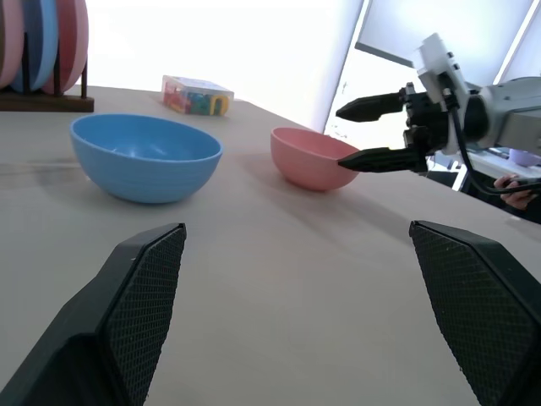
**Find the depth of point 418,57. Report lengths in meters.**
0.307 meters.

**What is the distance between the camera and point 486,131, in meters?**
0.320 meters.

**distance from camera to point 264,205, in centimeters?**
36.2 centimeters.

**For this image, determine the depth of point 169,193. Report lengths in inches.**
11.3 inches.

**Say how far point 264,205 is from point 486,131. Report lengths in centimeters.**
23.2 centimeters.

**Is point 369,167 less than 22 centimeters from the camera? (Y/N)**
N.

